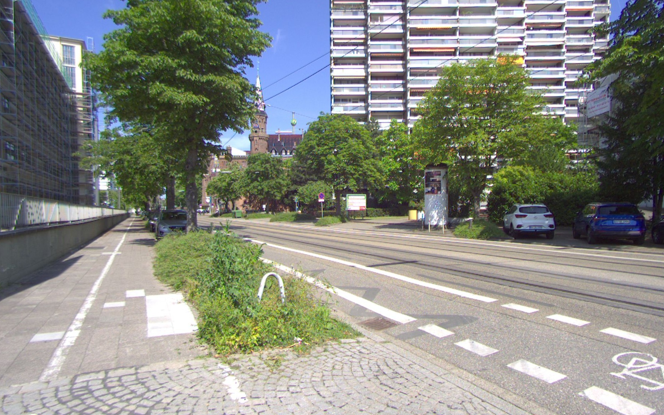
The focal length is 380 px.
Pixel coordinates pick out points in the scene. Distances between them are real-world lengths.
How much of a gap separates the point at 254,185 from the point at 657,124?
173 ft

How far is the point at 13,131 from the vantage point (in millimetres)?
39769

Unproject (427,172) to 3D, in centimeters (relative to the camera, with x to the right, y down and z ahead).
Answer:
(638, -222, 2546)

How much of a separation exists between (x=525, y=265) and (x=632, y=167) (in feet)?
44.3

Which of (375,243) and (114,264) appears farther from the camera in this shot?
(375,243)

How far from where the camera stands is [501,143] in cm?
2218

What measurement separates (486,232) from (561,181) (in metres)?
10.5

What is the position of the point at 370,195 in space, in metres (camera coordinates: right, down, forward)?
(5.83, -1.71, 57.20)

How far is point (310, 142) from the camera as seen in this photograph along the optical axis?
37.4 metres

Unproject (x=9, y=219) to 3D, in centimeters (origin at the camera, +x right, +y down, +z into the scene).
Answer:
(-666, 24, 790)

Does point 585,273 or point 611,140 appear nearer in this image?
point 585,273

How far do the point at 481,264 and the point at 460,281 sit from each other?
7.27 ft

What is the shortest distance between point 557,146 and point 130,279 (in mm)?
56462

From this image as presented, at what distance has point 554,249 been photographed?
12.9 metres

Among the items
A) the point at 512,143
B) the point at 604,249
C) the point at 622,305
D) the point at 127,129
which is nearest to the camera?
the point at 622,305

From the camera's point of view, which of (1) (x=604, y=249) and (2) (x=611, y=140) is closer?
(1) (x=604, y=249)

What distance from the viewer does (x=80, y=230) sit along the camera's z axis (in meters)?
16.9

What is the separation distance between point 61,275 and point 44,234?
3.23 meters

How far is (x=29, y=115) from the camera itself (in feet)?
149

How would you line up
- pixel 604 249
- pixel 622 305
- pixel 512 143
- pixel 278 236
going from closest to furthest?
pixel 622 305 < pixel 604 249 < pixel 278 236 < pixel 512 143

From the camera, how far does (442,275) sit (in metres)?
8.28

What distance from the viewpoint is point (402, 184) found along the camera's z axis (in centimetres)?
4932

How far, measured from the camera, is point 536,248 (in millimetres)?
13180
